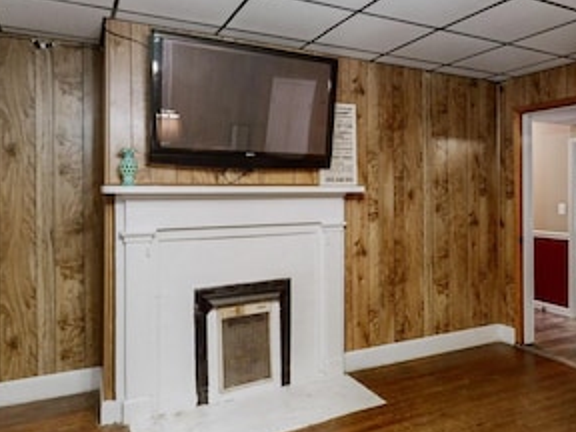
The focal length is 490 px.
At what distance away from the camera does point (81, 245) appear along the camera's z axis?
138 inches

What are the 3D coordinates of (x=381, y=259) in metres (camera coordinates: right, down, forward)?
(0.78, 0.34, 3.96)

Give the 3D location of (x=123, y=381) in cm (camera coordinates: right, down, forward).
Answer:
(-97, 98, 310)

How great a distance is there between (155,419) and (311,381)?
3.55 feet

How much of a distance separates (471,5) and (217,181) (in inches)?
74.8

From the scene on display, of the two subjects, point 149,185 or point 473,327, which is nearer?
point 149,185

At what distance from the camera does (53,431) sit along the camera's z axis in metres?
3.03

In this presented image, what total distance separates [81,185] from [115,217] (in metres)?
0.57

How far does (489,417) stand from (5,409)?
3.04 m

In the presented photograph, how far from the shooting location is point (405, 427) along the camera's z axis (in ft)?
9.57

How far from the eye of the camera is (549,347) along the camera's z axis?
423cm

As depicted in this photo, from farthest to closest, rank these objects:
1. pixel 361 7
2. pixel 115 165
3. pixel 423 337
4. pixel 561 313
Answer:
pixel 561 313 → pixel 423 337 → pixel 115 165 → pixel 361 7

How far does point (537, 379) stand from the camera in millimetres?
3529

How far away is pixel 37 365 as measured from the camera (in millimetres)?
3469

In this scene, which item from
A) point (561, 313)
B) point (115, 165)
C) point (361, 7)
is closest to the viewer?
point (361, 7)

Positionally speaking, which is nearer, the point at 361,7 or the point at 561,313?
the point at 361,7

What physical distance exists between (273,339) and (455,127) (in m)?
2.38

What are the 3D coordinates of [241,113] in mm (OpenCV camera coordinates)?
(-285, -674, 3171)

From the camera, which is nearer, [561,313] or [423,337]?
[423,337]

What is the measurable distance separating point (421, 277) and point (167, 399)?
219 cm

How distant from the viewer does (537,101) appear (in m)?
3.96

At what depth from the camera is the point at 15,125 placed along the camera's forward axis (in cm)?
332

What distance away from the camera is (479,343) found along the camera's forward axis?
4.35m
